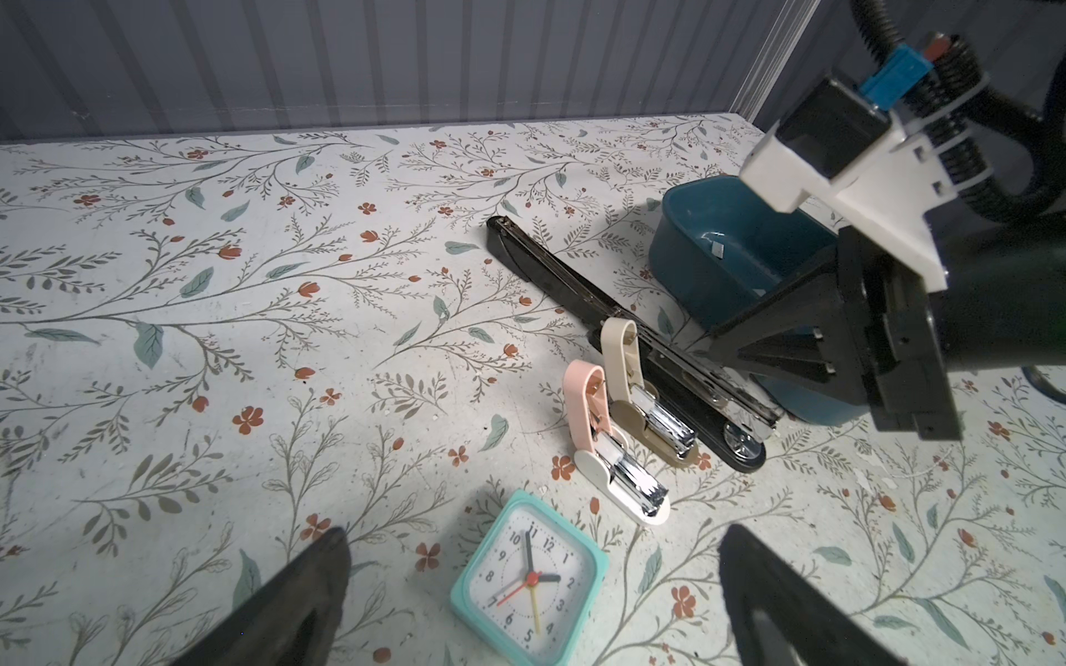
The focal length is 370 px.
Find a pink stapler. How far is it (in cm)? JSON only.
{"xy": [605, 461], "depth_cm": 23.6}
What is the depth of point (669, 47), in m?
0.614
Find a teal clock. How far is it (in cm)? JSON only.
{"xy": [527, 586], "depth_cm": 18.5}
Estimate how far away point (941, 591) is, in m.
0.245
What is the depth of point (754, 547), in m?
0.082
